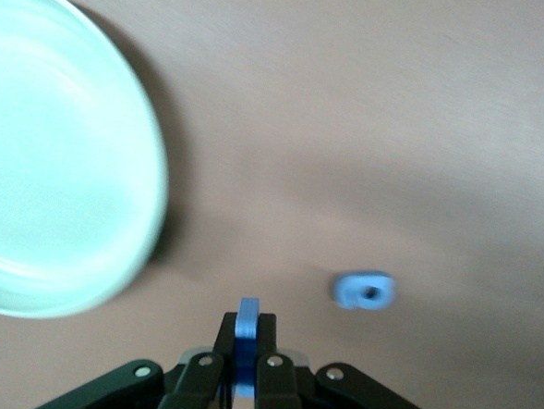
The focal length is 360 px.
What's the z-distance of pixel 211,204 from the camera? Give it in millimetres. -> It's 227 millimetres away.
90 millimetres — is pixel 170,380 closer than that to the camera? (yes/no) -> No
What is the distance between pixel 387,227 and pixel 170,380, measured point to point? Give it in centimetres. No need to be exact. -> I get 16 centimetres.
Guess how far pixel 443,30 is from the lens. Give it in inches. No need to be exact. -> Maybe 8 inches.
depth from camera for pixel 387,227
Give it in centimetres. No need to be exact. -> 22 centimetres.
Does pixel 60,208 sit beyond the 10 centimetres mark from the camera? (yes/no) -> Yes
